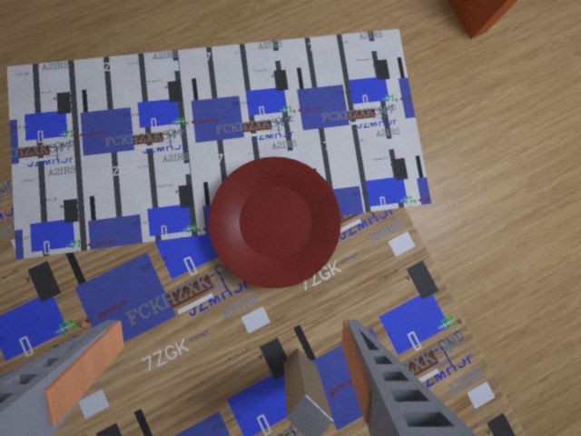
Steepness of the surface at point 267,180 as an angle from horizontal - 23°
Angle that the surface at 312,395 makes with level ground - 89°
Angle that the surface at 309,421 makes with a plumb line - 90°
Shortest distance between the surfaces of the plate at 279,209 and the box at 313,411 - 0.089 m
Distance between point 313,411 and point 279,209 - 0.246 m
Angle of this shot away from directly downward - 6°
